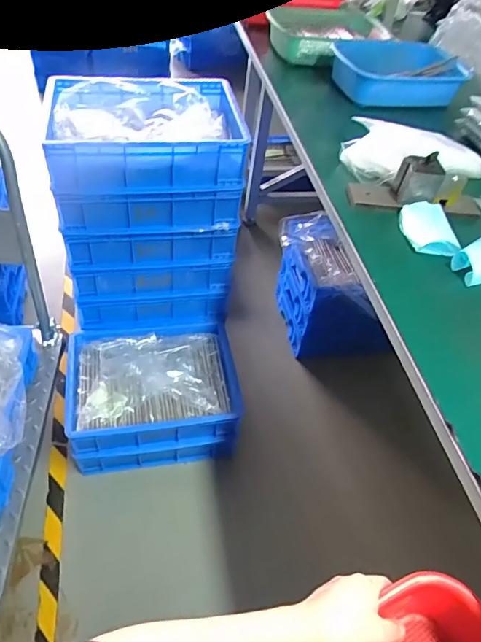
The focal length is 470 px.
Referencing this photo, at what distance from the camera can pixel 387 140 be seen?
852 mm

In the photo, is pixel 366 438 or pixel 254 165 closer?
pixel 366 438

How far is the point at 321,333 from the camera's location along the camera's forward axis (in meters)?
1.354

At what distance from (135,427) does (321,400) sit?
0.577 m

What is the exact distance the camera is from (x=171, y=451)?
119.5 centimetres

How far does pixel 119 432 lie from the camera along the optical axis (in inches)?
42.54

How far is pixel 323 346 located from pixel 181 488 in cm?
55.0

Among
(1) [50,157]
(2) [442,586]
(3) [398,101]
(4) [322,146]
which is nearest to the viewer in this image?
(2) [442,586]

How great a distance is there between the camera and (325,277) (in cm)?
130.3

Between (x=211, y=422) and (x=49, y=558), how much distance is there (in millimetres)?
466

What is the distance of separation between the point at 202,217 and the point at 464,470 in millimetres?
741

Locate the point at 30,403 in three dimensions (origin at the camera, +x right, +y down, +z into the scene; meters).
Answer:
(-0.496, 0.195, 1.103)

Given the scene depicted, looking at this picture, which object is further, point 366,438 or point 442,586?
point 366,438

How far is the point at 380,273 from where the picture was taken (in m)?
0.761

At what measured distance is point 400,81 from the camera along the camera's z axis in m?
1.049

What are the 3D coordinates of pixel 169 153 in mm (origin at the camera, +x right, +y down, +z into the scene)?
(-138, -326, 910)

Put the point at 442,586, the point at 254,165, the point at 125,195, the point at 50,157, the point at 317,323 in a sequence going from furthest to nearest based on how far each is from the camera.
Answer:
the point at 254,165 > the point at 317,323 > the point at 125,195 > the point at 50,157 > the point at 442,586

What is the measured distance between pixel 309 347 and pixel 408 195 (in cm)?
71.5

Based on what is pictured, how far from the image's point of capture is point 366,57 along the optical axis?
107.6cm

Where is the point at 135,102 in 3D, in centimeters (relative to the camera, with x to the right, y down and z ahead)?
(-23.2, -48.1, 102.4)

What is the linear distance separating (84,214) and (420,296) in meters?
0.681

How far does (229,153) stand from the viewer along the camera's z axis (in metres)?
0.933

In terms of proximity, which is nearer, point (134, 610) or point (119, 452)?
point (134, 610)
